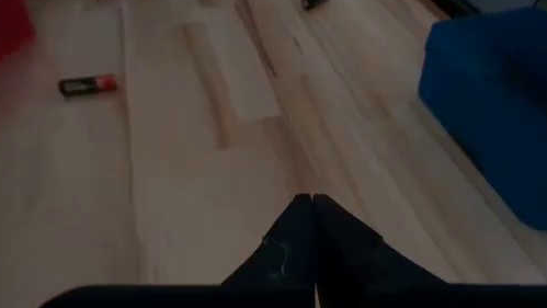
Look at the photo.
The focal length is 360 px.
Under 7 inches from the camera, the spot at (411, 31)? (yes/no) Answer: no
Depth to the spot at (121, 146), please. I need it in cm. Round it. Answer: 30 centimetres
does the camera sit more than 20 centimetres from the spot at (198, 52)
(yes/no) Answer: yes
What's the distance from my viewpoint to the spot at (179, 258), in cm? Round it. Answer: 24 centimetres
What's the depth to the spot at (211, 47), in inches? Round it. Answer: 15 inches
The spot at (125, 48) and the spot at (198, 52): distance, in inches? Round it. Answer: 3 inches
